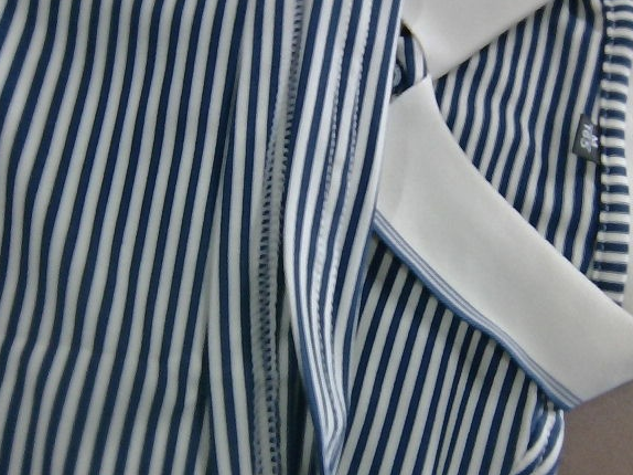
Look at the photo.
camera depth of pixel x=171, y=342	15 cm.
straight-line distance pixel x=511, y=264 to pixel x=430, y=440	6 cm.
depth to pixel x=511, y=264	17 cm.
